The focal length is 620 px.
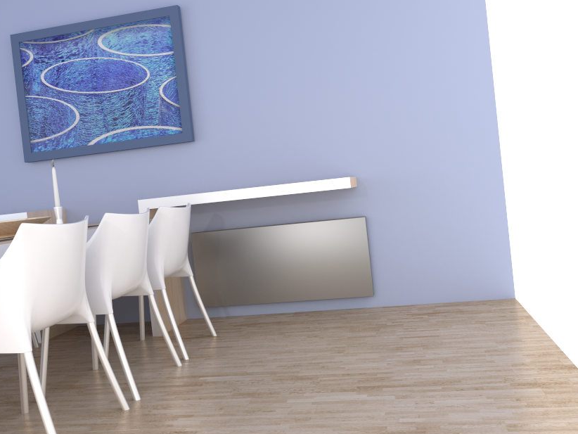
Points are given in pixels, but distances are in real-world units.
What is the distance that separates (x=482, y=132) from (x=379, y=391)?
6.63 feet

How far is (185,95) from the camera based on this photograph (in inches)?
161

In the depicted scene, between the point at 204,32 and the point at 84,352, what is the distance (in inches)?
85.4

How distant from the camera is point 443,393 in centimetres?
233

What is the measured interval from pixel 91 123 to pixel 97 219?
26.2 inches

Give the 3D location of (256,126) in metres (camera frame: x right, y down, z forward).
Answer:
(-0.22, -0.59, 4.09)

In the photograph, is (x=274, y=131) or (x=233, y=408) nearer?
(x=233, y=408)

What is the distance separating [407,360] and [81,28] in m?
3.07

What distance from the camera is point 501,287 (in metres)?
3.87

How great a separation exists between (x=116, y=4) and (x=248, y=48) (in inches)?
39.2

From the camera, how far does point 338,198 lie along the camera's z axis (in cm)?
402

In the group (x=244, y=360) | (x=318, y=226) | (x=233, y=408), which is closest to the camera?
(x=233, y=408)

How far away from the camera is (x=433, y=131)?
3.88 meters

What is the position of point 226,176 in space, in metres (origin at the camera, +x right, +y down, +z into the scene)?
(-0.42, -0.27, 4.15)

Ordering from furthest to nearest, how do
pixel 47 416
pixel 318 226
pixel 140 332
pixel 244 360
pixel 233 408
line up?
pixel 318 226
pixel 140 332
pixel 244 360
pixel 233 408
pixel 47 416

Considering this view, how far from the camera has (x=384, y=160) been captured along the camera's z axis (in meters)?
3.95

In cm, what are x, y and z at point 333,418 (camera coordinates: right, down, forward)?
(15, 70, 220)

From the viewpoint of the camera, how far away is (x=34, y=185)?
4.41m

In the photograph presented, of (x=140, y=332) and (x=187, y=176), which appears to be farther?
(x=187, y=176)

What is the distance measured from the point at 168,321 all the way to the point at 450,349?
183cm

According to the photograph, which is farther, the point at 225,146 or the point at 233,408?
the point at 225,146

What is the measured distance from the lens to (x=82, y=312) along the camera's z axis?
2.45 meters

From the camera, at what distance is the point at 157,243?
127 inches
